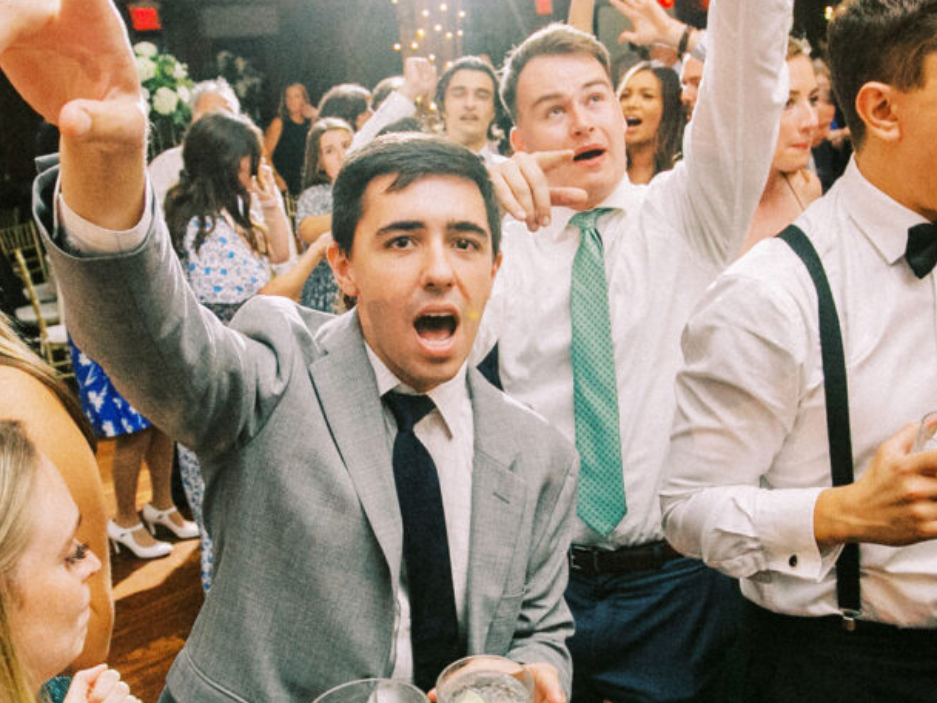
dist the green tie with pattern @ (594, 381) to the man in gray suit @ (305, 501)? Answer: 64 cm.
Find the depth of the man in gray suit @ (305, 501). Answer: 119 cm.
For the spot at (250, 489) and the green tie with pattern @ (594, 381), which is farther from the camera? Answer: The green tie with pattern @ (594, 381).
In three-dimensional space, how far apart are the spot at (816, 404) and the spot at (683, 648)? Answer: 51 cm.
